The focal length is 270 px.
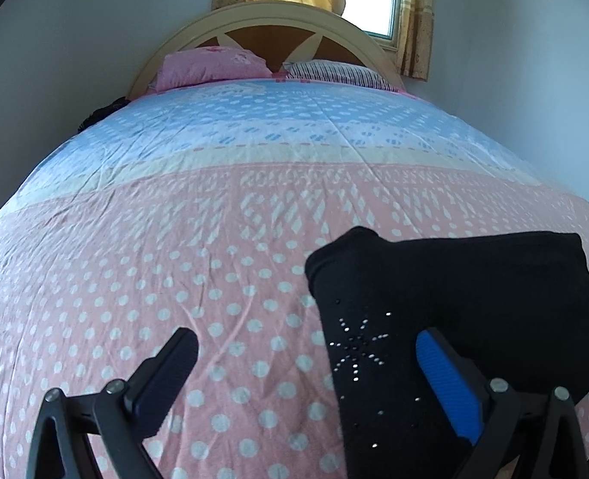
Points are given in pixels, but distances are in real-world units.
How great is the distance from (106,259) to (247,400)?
17.3 cm

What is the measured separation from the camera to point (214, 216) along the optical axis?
23.9 cm

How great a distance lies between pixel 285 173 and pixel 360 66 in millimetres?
1435

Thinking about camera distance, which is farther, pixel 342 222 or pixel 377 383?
pixel 342 222

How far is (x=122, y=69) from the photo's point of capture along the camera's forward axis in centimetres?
118.8

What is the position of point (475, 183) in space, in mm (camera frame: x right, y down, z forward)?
(290, -95, 346)

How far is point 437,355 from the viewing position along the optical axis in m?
0.087

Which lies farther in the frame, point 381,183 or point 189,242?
point 381,183

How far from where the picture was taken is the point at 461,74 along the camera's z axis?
1.491 metres

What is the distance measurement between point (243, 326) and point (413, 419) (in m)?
0.108

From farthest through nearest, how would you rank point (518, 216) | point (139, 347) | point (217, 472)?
point (518, 216), point (139, 347), point (217, 472)

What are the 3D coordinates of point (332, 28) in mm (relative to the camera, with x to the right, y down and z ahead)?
(220, -1342, 1259)

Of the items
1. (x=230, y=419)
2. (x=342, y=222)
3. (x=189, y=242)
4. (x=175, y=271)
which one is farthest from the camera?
(x=342, y=222)

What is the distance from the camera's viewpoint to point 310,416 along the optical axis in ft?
0.359

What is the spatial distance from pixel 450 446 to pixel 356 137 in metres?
0.458

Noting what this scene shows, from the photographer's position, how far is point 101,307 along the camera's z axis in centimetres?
15.0

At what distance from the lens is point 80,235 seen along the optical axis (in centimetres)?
21.3

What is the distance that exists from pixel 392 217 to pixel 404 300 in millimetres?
131

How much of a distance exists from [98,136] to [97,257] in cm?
55.2

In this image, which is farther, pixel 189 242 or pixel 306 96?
pixel 306 96

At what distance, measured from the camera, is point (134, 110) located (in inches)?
28.32

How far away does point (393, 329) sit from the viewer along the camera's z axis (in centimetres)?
12.3

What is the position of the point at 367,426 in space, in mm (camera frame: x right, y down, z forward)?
(32, 83, 92)
